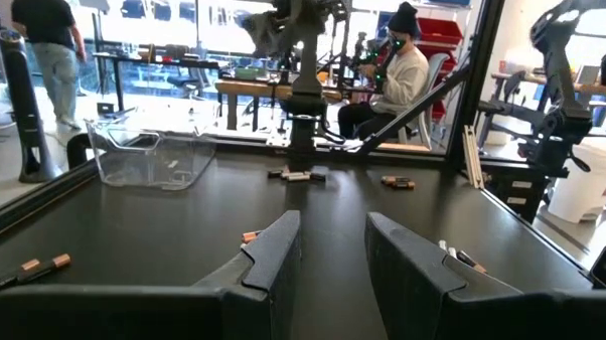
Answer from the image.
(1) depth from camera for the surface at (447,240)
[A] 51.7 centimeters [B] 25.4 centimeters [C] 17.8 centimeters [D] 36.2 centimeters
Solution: [A] 51.7 centimeters
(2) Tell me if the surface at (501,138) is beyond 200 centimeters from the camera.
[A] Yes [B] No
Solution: [A] Yes
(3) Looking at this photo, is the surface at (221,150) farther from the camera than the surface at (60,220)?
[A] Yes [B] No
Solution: [A] Yes
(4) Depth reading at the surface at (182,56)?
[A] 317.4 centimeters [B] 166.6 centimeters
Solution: [A] 317.4 centimeters
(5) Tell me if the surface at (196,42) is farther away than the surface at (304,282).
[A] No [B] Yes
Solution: [B] Yes
